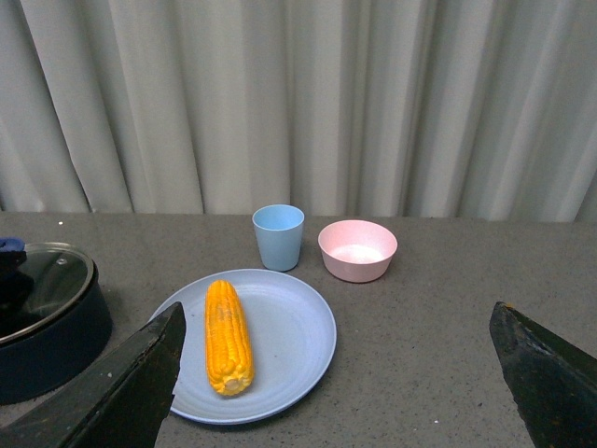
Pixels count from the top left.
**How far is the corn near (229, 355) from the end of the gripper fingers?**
0.305 m

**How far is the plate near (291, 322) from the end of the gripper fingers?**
0.385 m

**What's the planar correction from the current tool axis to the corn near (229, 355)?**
0.079 m to the left, then 0.229 m down

